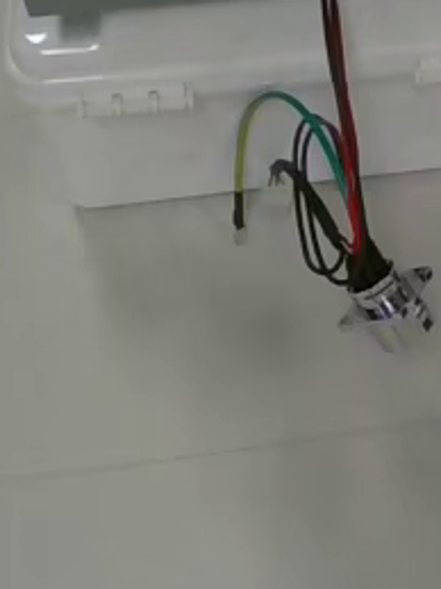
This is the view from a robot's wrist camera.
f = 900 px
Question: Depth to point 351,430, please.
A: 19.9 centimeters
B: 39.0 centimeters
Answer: B: 39.0 centimeters

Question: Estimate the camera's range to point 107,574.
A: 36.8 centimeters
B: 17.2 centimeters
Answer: A: 36.8 centimeters

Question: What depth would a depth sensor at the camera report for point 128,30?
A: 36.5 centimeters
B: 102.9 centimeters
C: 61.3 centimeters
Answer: A: 36.5 centimeters

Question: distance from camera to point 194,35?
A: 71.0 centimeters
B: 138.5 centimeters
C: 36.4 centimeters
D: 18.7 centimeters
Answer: C: 36.4 centimeters

